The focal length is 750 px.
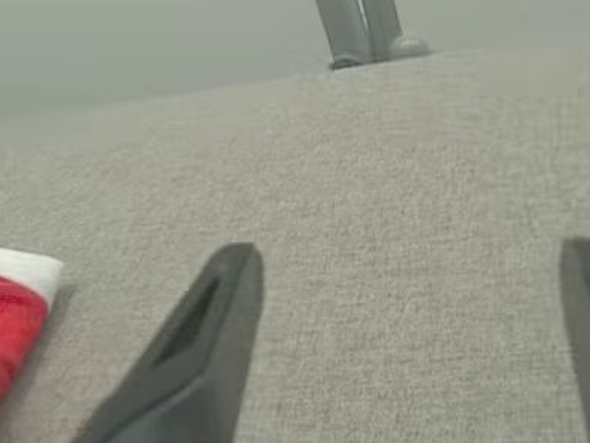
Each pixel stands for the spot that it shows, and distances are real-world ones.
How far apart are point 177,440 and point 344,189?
0.218m

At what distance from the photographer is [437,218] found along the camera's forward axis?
262mm

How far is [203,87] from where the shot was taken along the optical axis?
30.25 inches

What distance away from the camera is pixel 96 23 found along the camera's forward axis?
0.752 meters

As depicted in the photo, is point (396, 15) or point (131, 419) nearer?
point (131, 419)

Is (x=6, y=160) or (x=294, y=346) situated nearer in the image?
(x=294, y=346)

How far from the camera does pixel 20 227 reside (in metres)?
0.344

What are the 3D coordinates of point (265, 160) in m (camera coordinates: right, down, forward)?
(-0.012, -0.027, 0.332)

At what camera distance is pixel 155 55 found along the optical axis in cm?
76.0

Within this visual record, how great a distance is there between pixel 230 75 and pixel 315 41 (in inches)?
3.79

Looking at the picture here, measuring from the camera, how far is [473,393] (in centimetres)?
20.0

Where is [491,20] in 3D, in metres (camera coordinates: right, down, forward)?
(0.182, -0.185, 0.672)

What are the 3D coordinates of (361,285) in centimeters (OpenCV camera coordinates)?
(2.2, 2.1, 24.6)

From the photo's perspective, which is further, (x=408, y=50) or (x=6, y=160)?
(x=408, y=50)

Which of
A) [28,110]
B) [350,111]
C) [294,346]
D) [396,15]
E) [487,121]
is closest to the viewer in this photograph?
[294,346]

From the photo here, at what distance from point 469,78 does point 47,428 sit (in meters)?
0.235

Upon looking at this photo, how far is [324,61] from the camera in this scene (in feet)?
2.370

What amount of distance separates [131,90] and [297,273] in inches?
22.77

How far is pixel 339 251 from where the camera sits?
0.858ft

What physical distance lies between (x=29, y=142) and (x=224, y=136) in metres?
0.129

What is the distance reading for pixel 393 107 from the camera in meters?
0.345

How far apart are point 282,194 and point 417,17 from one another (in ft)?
1.444

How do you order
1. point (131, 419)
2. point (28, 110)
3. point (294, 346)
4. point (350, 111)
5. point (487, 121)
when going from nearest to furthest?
point (131, 419) < point (294, 346) < point (487, 121) < point (350, 111) < point (28, 110)
